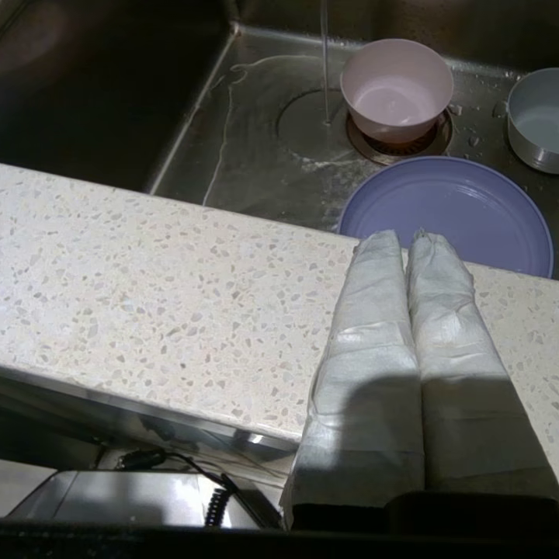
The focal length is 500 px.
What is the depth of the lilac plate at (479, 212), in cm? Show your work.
Actual span ≈ 18.7 cm
Edge pixels: (360, 187), (547, 227)
Span in pixels = sqrt((547 - 360)^2 + (227 - 187)^2) = 191 px
Depth = focal length * actual span / span in pixels = 500 * 18.7 / 191 = 49.0 cm
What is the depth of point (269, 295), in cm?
22.7
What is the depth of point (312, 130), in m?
0.584
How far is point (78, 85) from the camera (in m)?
0.421
